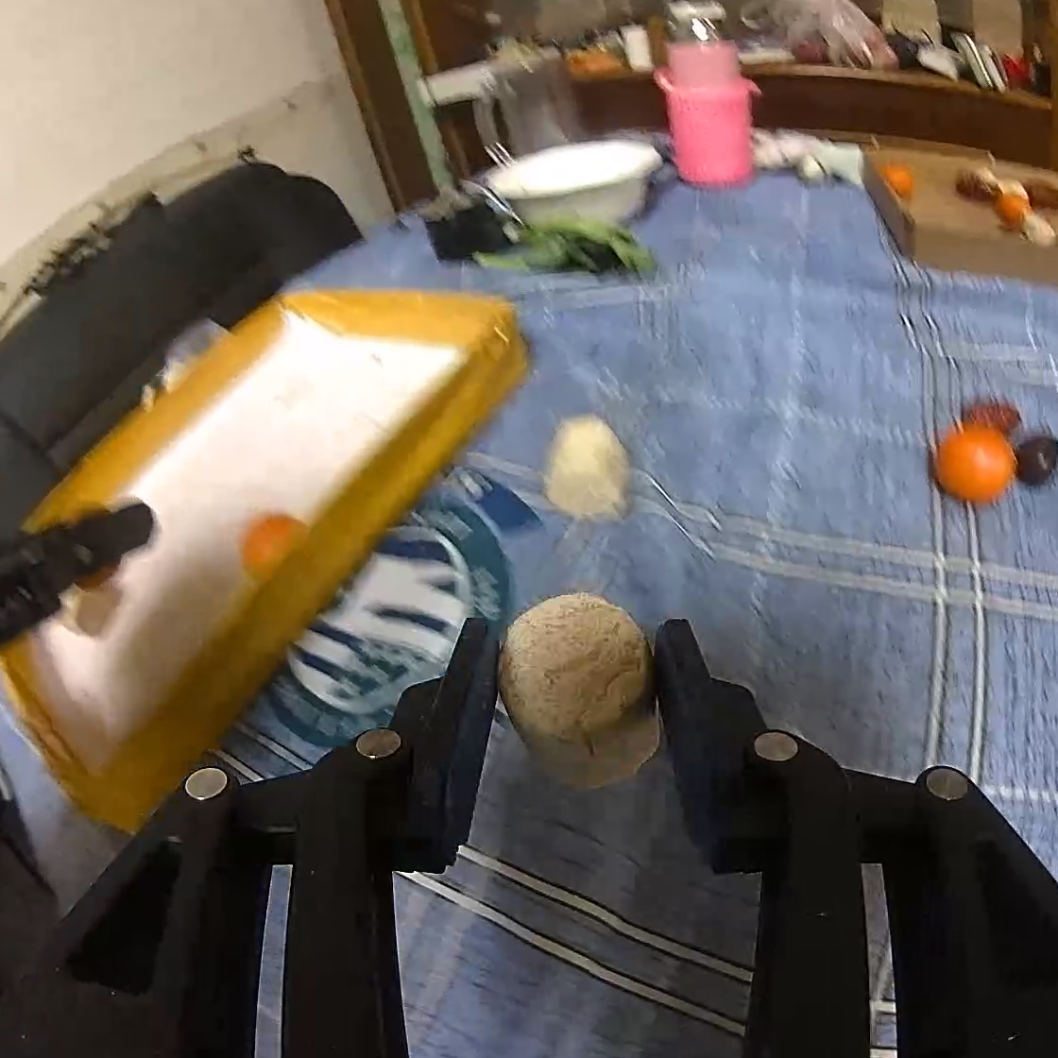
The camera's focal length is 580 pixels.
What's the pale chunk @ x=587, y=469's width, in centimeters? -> It's about 3.4 centimeters across.
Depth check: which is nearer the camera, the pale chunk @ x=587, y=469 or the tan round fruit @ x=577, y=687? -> The tan round fruit is closest.
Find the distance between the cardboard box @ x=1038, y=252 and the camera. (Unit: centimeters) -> Maybe 28.0 centimeters.
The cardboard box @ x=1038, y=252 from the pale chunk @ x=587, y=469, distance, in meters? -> Around 0.361 meters.
